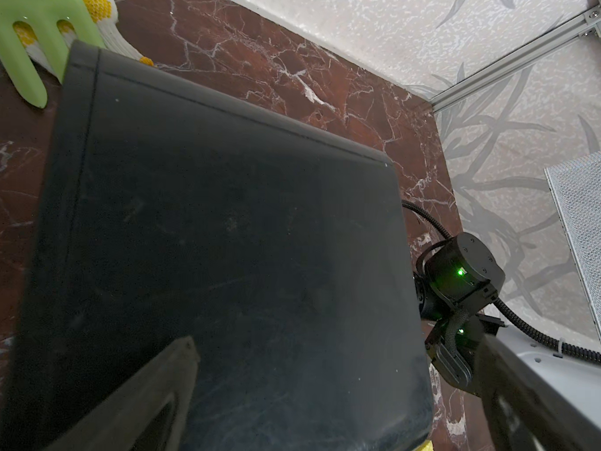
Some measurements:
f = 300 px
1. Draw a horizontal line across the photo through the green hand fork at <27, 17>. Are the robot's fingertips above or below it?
below
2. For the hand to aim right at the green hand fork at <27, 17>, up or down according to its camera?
up
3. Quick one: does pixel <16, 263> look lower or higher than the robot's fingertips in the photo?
higher
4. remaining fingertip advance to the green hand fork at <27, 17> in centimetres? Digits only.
20.5
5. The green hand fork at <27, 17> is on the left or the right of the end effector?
left
